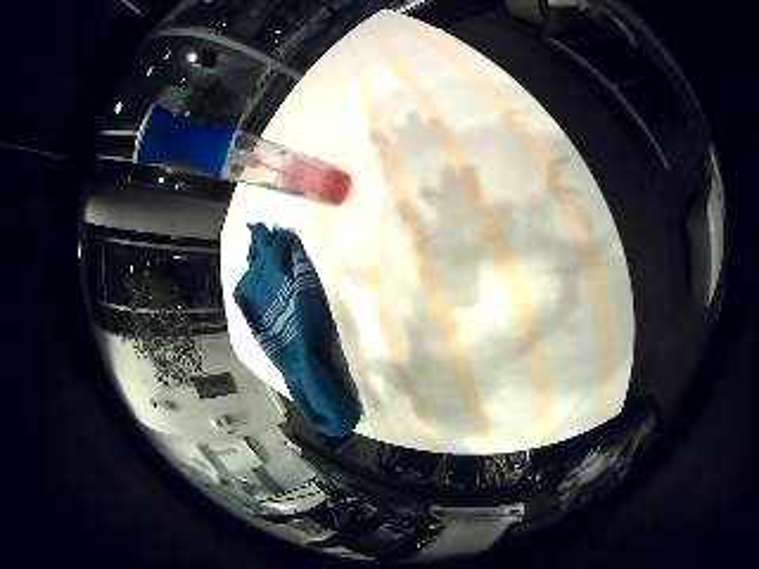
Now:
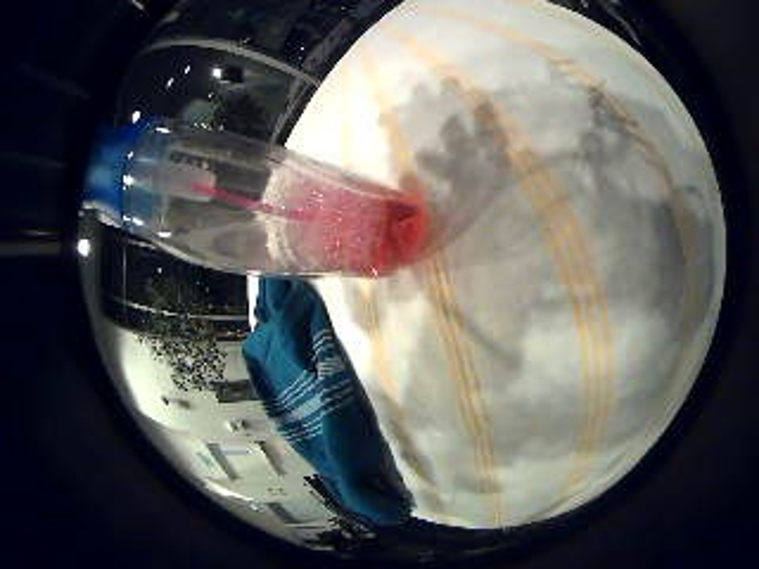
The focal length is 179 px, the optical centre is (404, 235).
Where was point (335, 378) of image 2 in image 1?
[304, 274]
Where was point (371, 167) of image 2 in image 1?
[328, 155]
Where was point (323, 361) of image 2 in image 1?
[298, 266]
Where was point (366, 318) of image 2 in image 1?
[322, 235]
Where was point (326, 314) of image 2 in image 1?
[299, 244]
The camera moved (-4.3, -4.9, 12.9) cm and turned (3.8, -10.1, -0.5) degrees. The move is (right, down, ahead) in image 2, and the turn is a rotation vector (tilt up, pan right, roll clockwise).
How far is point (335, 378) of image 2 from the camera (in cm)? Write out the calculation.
Match in image 1: (304, 274)
Lens distortion: too large to triangulate
Depth ≈ 11.8 cm
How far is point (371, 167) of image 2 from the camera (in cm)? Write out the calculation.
Match in image 1: (328, 155)
Lens distortion: too large to triangulate
Depth ≈ 15.7 cm
